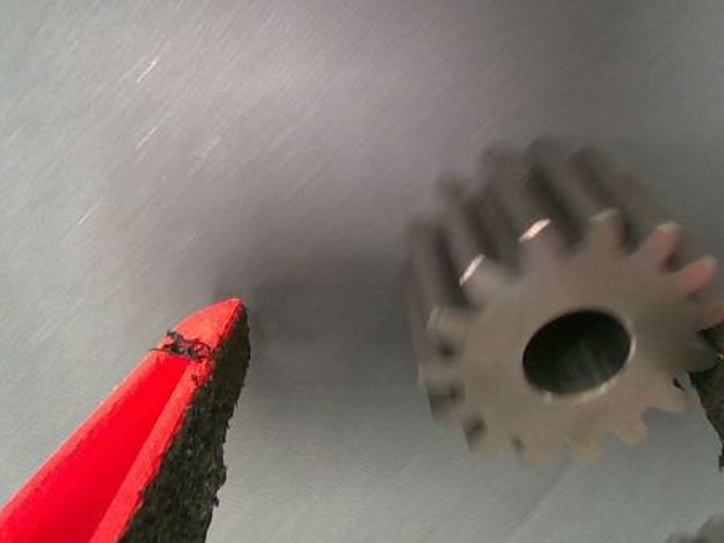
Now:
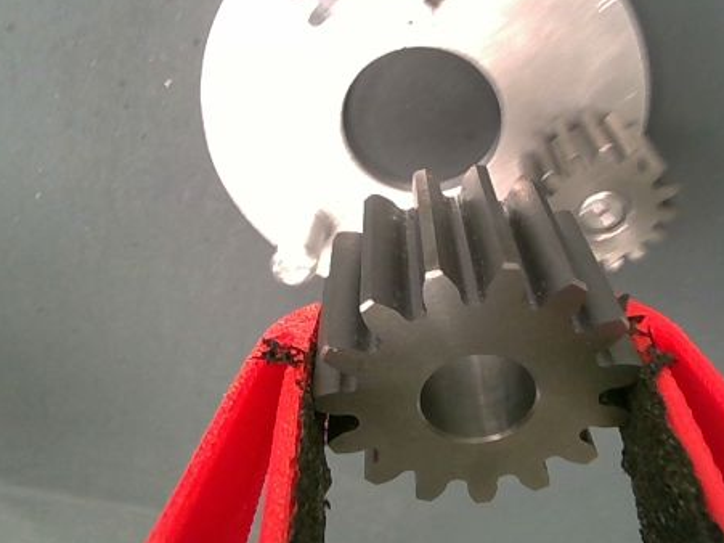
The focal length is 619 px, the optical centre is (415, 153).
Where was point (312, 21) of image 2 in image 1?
out of view
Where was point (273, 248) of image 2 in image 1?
out of view
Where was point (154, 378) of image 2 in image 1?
out of view
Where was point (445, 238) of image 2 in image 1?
on the gripper
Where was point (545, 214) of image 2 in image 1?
on the gripper
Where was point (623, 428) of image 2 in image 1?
on the gripper
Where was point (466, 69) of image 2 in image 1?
out of view
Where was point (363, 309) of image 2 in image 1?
on the gripper
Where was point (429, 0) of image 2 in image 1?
out of view
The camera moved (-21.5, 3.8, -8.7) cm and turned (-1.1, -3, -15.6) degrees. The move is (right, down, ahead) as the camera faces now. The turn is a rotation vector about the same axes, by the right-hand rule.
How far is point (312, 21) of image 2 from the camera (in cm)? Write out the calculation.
Match in image 1: out of view, so can't triangulate
Depth ≈ 17.5 cm
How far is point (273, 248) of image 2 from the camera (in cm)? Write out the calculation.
Match in image 1: out of view, so can't triangulate
Depth ≈ 22.1 cm
